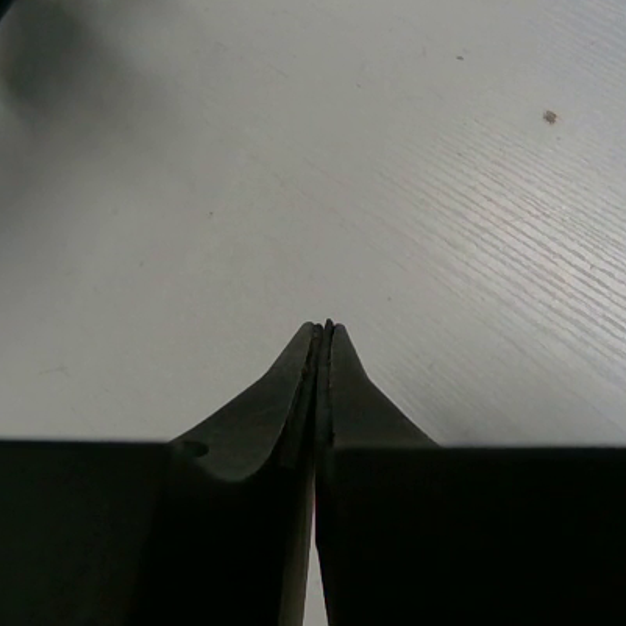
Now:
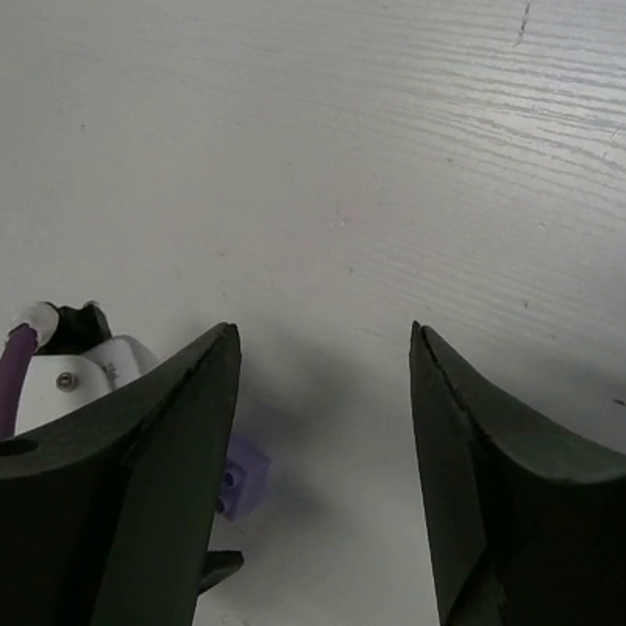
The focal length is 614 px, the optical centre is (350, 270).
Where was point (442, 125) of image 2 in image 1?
[611, 410]
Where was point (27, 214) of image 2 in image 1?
[108, 267]
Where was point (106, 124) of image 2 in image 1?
[239, 225]
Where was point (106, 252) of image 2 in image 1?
[186, 350]
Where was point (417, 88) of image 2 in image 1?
[598, 362]
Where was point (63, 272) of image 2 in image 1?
[126, 346]
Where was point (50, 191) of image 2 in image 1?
[146, 258]
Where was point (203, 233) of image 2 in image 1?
hidden
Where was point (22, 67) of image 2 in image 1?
[165, 122]
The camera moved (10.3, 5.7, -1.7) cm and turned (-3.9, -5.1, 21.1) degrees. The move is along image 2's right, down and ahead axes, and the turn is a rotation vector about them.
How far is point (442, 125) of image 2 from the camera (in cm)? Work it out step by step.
Same point in image 1: (611, 410)
Lens distortion: small
Corrected for the turn = (611, 410) rotated by (3.9, 5.1, -21.1) degrees = (702, 256)
Disparity in x = 702 - 442 = 260 px
Pixels from centre = 702 - 350 = 352 px
Depth = (focal length * move right - pixels from centre * move ahead) / disparity = (614 * 10.3 - 352 * (-1.7)) / 260 = (6324.2 - (-598.4)) / 260 = 6922.6 / 260 = 26.6 cm
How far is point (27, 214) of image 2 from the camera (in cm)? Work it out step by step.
Same point in image 1: (108, 267)
Lens distortion: small
Corrected for the turn = (108, 267) rotated by (3.9, 5.1, -21.1) degrees = (175, 302)
Disparity in x = 175 - 27 = 148 px
Pixels from centre = 175 - 350 = -175 px
Depth = (focal length * move right - pixels from centre * move ahead) / disparity = (614 * 10.3 - (-175) * (-1.7)) / 148 = (6324.2 - 297.5) / 148 = 6026.7 / 148 = 40.7 cm
